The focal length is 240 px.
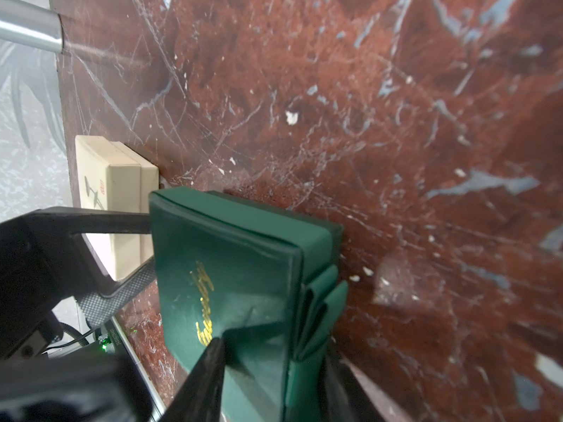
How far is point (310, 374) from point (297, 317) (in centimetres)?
2.3

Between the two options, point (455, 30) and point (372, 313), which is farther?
point (372, 313)

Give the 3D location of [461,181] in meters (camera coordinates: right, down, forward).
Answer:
(0.050, -0.008, 0.069)

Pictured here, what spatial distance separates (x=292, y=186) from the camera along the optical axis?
105mm

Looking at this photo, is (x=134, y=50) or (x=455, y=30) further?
(x=134, y=50)

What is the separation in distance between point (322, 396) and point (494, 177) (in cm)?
8.1

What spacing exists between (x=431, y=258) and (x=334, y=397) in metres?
0.049

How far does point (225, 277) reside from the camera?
84 millimetres

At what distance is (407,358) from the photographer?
8.5 centimetres

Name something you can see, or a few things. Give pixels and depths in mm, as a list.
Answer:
- cream box (111, 182): 154 mm
- lid (232, 263): 80 mm

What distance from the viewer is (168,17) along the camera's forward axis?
148 millimetres

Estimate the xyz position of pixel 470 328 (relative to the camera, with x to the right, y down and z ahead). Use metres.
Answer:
(0.055, 0.032, 0.073)

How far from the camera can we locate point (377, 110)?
0.263ft

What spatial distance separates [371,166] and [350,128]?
0.015 meters

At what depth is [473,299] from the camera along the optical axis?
7.1 centimetres

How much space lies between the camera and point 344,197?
0.299ft

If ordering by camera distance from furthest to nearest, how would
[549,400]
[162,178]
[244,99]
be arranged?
[162,178] → [244,99] → [549,400]

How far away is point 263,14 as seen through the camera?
10.2 cm
